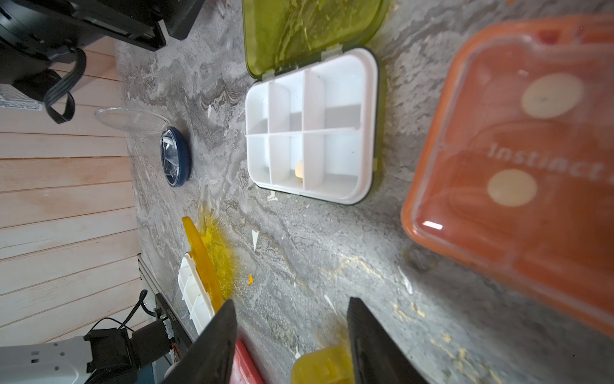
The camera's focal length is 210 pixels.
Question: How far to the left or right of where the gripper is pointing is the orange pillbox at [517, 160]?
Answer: Right: 2.7 inches.

